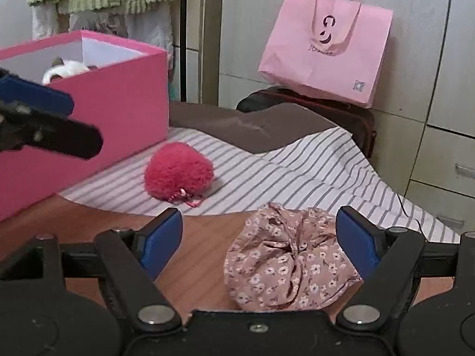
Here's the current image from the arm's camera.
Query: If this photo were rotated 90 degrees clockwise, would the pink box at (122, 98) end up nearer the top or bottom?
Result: Top
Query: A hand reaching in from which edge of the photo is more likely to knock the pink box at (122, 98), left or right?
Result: Left
